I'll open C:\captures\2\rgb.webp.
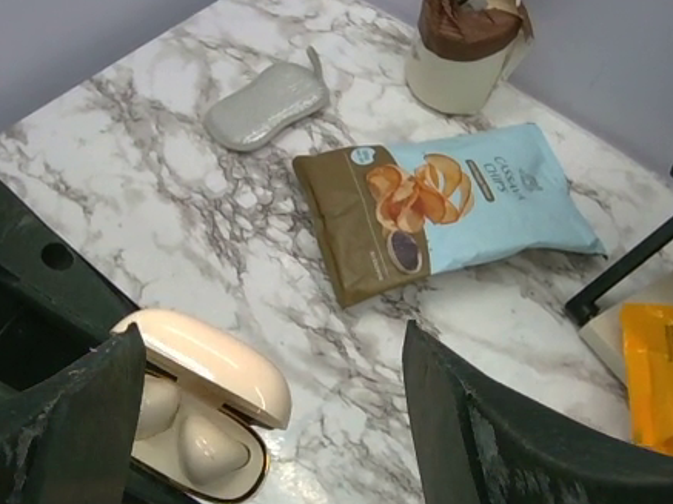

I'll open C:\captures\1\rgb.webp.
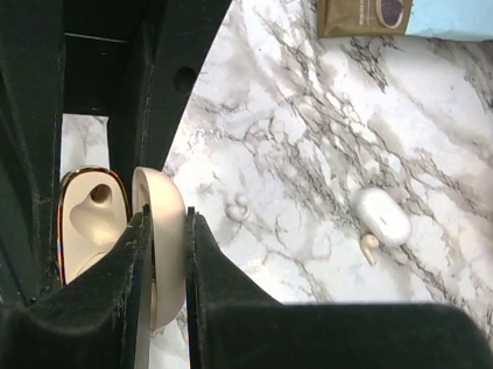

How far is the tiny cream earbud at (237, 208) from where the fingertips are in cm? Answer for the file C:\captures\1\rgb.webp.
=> 34.7
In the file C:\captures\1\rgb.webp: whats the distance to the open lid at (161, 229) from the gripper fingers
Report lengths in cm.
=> 1.0
